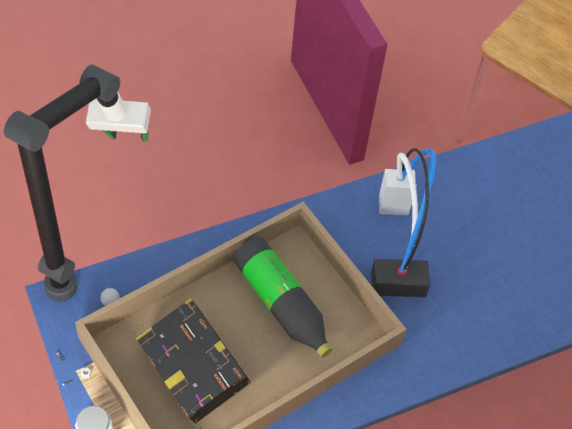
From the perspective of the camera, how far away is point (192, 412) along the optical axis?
2193 mm

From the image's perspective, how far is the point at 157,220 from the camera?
337.2 cm

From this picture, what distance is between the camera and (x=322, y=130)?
3615mm

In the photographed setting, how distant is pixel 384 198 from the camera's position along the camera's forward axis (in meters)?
2.520

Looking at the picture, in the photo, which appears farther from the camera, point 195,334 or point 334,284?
point 334,284

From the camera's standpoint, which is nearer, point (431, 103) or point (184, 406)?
point (184, 406)

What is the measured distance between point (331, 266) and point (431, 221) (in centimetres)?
28.5

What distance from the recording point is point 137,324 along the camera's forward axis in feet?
7.761

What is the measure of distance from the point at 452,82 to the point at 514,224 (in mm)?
1290

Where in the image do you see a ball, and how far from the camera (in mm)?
(109, 296), 2358 mm

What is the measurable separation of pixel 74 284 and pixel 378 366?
0.705 m

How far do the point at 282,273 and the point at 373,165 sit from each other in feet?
4.110

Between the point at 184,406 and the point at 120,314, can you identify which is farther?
the point at 120,314

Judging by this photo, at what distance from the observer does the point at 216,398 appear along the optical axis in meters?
2.205

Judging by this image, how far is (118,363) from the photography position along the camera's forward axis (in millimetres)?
2310

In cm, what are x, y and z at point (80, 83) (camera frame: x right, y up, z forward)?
(-39.8, 25.4, 205.4)

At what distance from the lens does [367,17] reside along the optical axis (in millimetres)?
3133

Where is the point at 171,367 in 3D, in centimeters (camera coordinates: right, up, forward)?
(-24.4, -32.5, 224.2)
